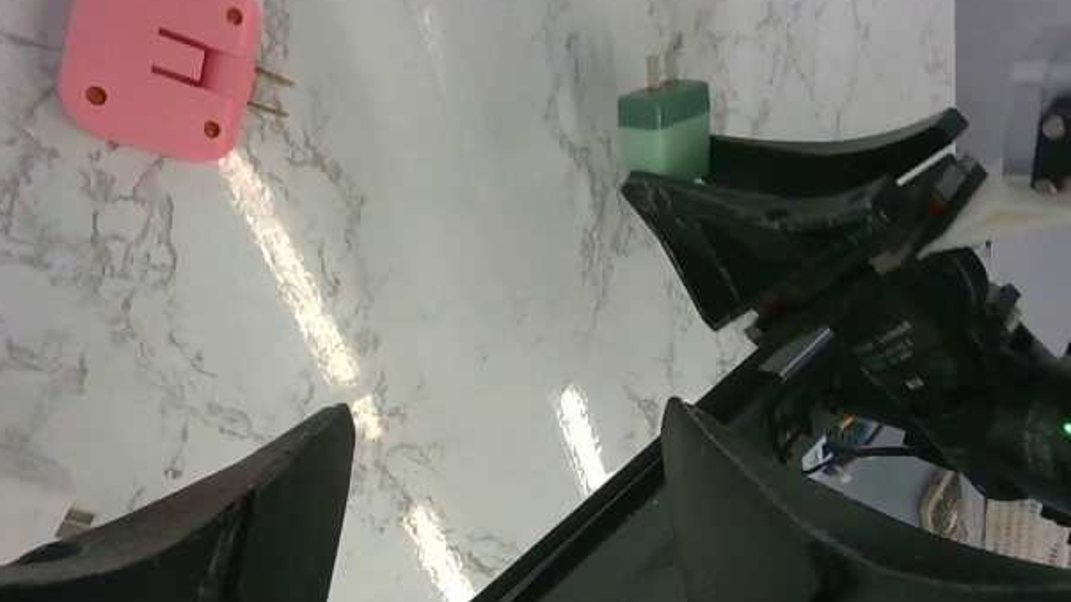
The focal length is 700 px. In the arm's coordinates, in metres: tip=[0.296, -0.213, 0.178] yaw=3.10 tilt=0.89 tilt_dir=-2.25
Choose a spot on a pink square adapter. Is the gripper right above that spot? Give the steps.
Pink square adapter: pixel (157, 63)
Where the gripper would land: (264, 310)
Error right in the picture ~ -0.036 m
Error up in the picture ~ 0.090 m
Picture right, in the arm's axes = (cos(yaw), sin(yaw)) = (cos(3.10), sin(3.10)) = (-0.999, 0.042)
Picture up, in the arm's axes = (-sin(yaw), cos(yaw)) = (-0.042, -0.999)
Move = error right * picture right + error up * picture up = -0.036 * (-0.999, 0.042) + 0.090 * (-0.042, -0.999) = (0.032, -0.091) m
Target = tip + move = (0.296, -0.213) + (0.032, -0.091) = (0.328, -0.304) m
Distance to move = sqrt(0.032**2 + (-0.091)**2) = 0.096 m
Lined up (within 0.02 m)? 0.096 >= 0.02, so no
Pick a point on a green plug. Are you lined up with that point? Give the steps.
Green plug: pixel (666, 116)
Where the gripper would land: (264, 310)
Error right in the picture ~ 0.164 m
Error up in the picture ~ 0.079 m
Picture right, in the arm's axes = (cos(yaw), sin(yaw)) = (cos(3.10), sin(3.10)) = (-0.999, 0.042)
Picture up, in the arm's axes = (-sin(yaw), cos(yaw)) = (-0.042, -0.999)
Move = error right * picture right + error up * picture up = 0.164 * (-0.999, 0.042) + 0.079 * (-0.042, -0.999) = (-0.167, -0.072) m
Target = tip + move = (0.296, -0.213) + (-0.167, -0.072) = (0.129, -0.285) m
Distance to move = sqrt((-0.167)**2 + (-0.072)**2) = 0.182 m
Lined up (within 0.02 m)? 0.182 >= 0.02, so no
